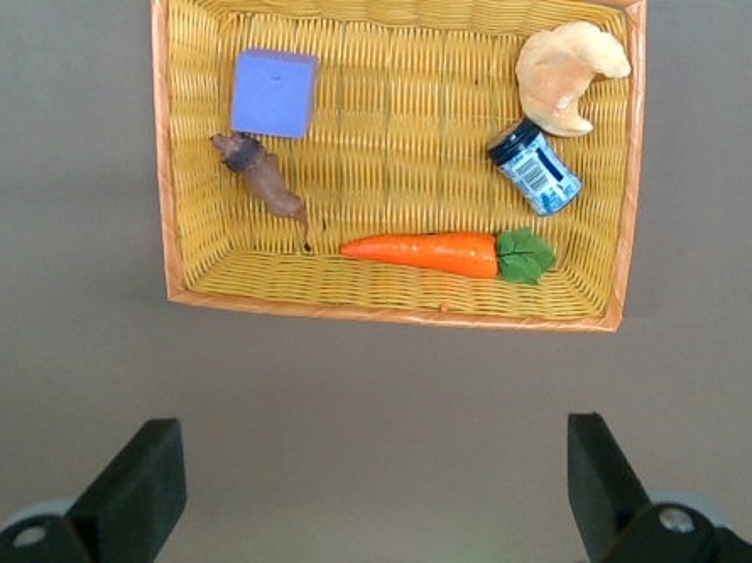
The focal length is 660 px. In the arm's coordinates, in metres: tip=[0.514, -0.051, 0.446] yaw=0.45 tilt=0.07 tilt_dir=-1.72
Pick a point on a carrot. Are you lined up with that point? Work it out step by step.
Carrot: at (516, 256)
Spot straight below the gripper: (423, 170)
Offset right in the picture ≈ 0.082 m
Offset up in the picture ≈ -0.073 m
Picture right, in the arm's axes = (cos(yaw), sin(yaw)) = (cos(0.45), sin(0.45)) = (0.900, 0.435)
Picture up, in the arm's axes = (-sin(yaw), cos(yaw)) = (-0.435, 0.900)
Move = offset right * picture right + offset up * picture up = 0.082 * (0.900, 0.435) + (-0.073) * (-0.435, 0.900) = (0.106, -0.030) m
New position = tip + move = (0.514, -0.051) + (0.106, -0.030) = (0.620, -0.081) m
Length of the move = sqrt(0.106^2 + (-0.030)^2) = 0.110 m
Lined up (within 0.02 m)? 0.110 >= 0.02, so no
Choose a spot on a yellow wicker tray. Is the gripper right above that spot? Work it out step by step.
Yellow wicker tray: at (419, 49)
Spot straight below the gripper: (423, 170)
Offset right in the picture ≈ -0.002 m
Offset up in the picture ≈ 0.108 m
Picture right, in the arm's axes = (cos(yaw), sin(yaw)) = (cos(0.45), sin(0.45)) = (0.900, 0.435)
Picture up, in the arm's axes = (-sin(yaw), cos(yaw)) = (-0.435, 0.900)
Move = offset right * picture right + offset up * picture up = -0.002 * (0.900, 0.435) + 0.108 * (-0.435, 0.900) = (-0.049, 0.096) m
New position = tip + move = (0.514, -0.051) + (-0.049, 0.096) = (0.465, 0.045) m
Length of the move = sqrt((-0.049)^2 + 0.096^2) = 0.108 m
Lined up (within 0.02 m)? 0.108 >= 0.02, so no
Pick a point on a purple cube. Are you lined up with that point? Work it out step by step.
Purple cube: at (272, 81)
Spot straight below the gripper: (423, 170)
Offset right in the picture ≈ -0.118 m
Offset up in the picture ≈ 0.082 m
Picture right, in the arm's axes = (cos(yaw), sin(yaw)) = (cos(0.45), sin(0.45)) = (0.900, 0.435)
Picture up, in the arm's axes = (-sin(yaw), cos(yaw)) = (-0.435, 0.900)
Move = offset right * picture right + offset up * picture up = -0.118 * (0.900, 0.435) + 0.082 * (-0.435, 0.900) = (-0.142, 0.022) m
New position = tip + move = (0.514, -0.051) + (-0.142, 0.022) = (0.372, -0.029) m
Length of the move = sqrt((-0.142)^2 + 0.022^2) = 0.144 m
Lined up (within 0.02 m)? 0.144 >= 0.02, so no
